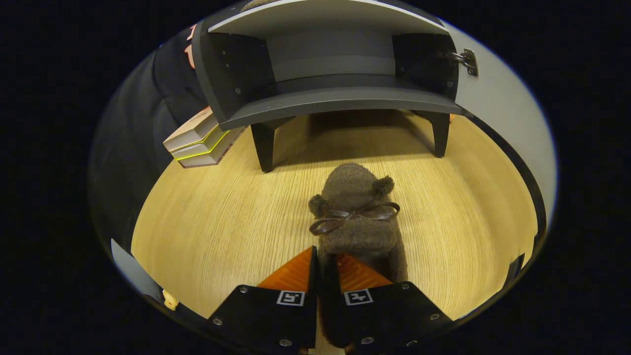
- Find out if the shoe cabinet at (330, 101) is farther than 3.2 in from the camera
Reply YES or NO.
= YES
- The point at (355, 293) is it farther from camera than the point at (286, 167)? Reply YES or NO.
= NO
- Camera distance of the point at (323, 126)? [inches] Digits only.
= 13.3
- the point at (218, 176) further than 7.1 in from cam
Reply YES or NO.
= YES
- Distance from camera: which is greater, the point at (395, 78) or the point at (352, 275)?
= point at (395, 78)
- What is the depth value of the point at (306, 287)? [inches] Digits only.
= 3.1
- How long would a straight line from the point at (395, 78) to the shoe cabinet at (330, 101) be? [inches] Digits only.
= 10.6
